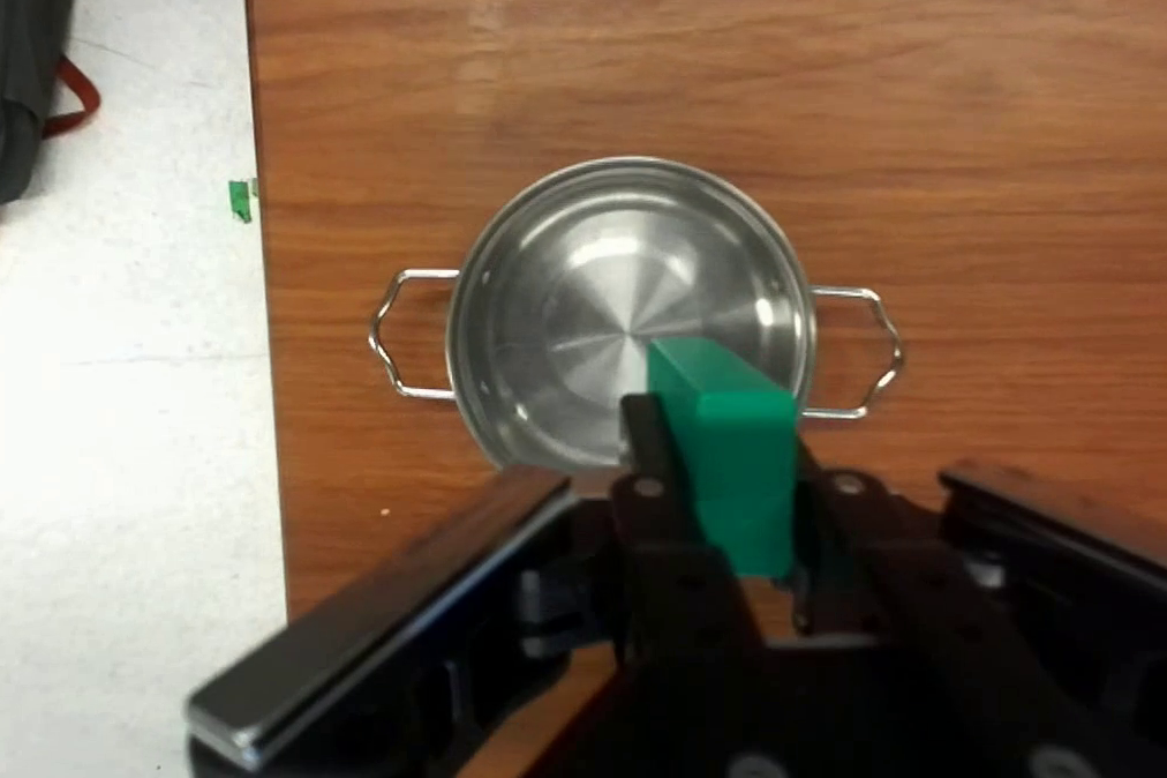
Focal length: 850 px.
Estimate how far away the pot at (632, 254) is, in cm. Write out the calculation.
Physical size ≈ 12.5 cm
Edge pixels: (377, 354), (804, 275)
Size in the image = sqrt((804 - 377)^2 + (354 - 275)^2) = 434 px
Depth = focal length * physical size / size in the image = 850 * 12.5 / 434 = 24.5 cm
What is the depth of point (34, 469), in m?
1.049
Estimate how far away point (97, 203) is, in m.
0.999
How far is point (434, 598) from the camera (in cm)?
10.0
